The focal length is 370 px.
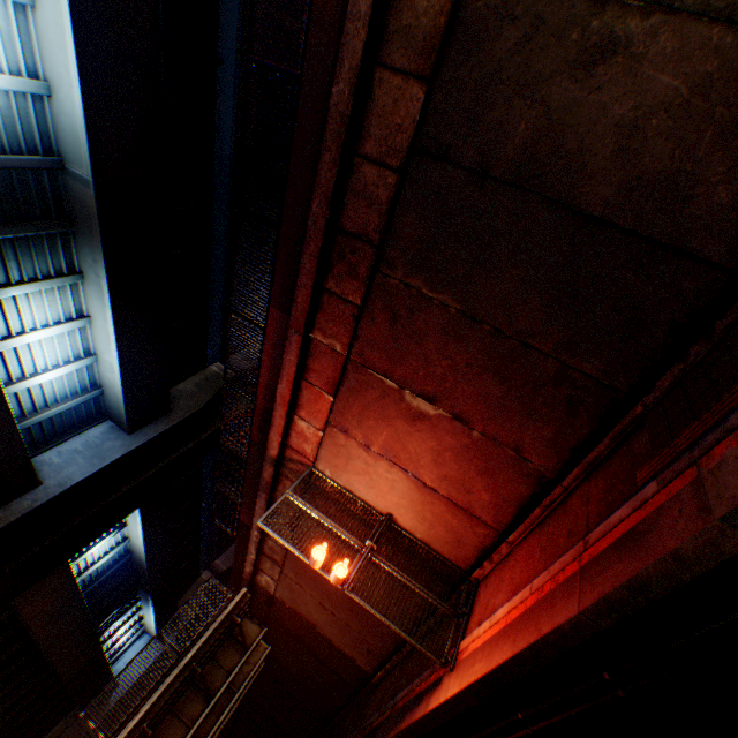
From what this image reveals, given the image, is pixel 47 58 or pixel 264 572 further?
pixel 264 572

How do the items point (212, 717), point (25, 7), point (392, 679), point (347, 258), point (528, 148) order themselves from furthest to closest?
point (212, 717) > point (392, 679) > point (25, 7) > point (347, 258) > point (528, 148)

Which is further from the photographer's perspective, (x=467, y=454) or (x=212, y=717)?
(x=212, y=717)

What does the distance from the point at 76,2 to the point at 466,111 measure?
9.69m

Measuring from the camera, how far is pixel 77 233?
11.7 metres

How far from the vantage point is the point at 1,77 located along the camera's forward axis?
8703 millimetres

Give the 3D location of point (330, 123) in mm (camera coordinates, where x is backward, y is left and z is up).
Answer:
(-5852, 613, 3886)

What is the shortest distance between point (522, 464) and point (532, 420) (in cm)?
100

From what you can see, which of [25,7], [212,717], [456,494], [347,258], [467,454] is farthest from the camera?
[212,717]

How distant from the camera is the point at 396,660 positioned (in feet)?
39.4

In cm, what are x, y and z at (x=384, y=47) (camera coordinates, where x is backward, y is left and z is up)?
(-522, -22, 455)

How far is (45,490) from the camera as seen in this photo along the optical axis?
532 inches

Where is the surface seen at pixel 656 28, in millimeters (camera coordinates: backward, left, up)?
(-3986, -3108, 3681)

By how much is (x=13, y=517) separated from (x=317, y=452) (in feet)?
37.6

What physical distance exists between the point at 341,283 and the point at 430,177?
246 centimetres

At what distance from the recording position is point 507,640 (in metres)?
5.59

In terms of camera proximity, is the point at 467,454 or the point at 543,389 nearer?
the point at 543,389

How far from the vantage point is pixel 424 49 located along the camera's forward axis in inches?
197

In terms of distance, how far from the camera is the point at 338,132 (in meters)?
5.84

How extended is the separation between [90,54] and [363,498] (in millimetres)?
12814

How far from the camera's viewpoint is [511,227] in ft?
17.9

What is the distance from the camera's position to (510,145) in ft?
16.5

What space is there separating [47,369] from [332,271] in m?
12.7
